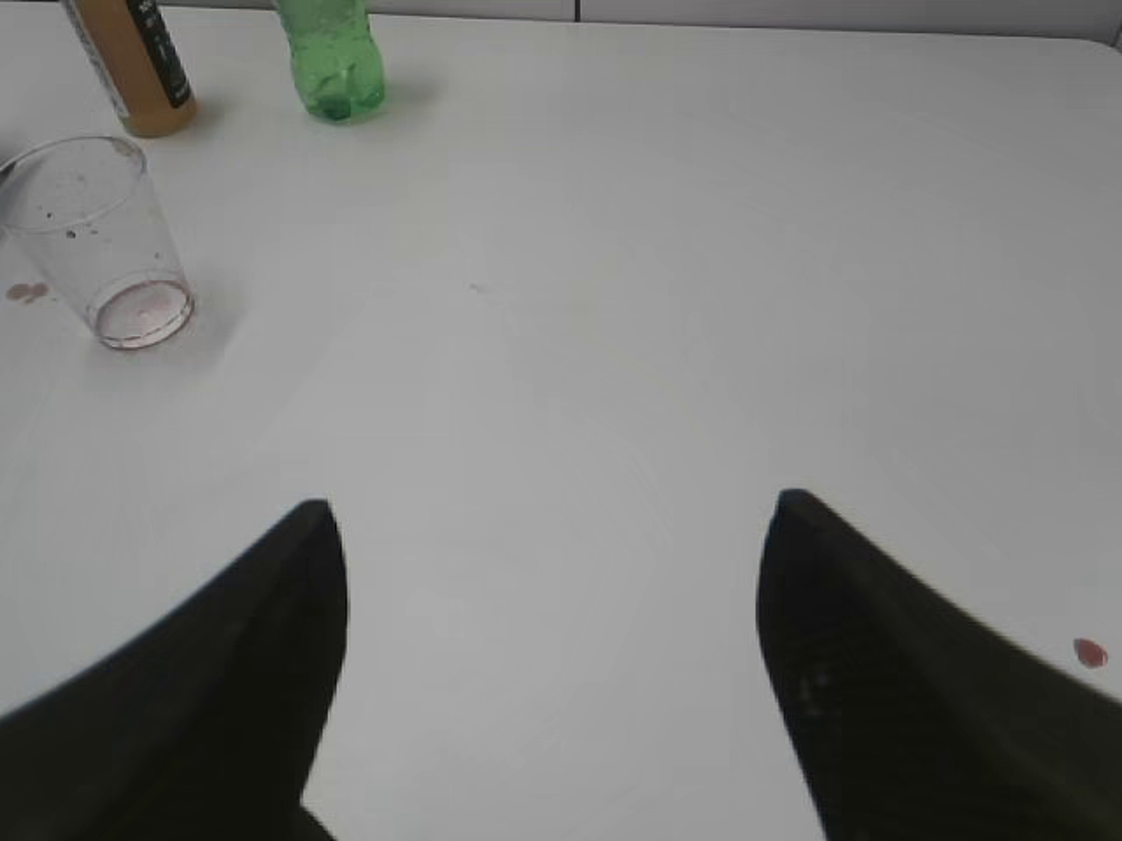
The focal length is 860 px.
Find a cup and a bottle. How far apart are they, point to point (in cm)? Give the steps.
Cup: pixel (114, 279), depth ~ 41.6 cm
Bottle: pixel (123, 34), depth ~ 53.7 cm
Offset in the image plane ~ 17.7 cm
Depth offset = 53.7 - 41.6 = 12.1 cm
Straight-line distance = sqrt(offset in the image plane**2 + depth offset**2) = sqrt(17.7**2 + 12.1**2) = 21.4 cm
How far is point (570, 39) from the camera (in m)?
0.637
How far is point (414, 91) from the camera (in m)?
0.603
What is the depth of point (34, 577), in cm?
37.6
